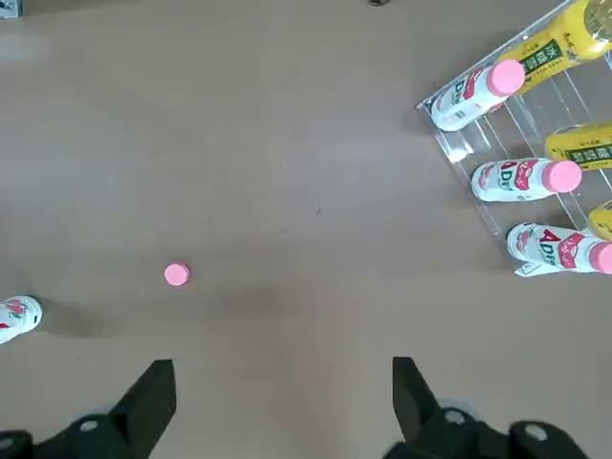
Q: How wide does the pink cap at (x=507, y=76) measure?
A: ~4.1 cm.
Q: what's the real distance the pink cap at (x=507, y=76) to the bottle at (x=479, y=91)
A: ~3.6 cm.
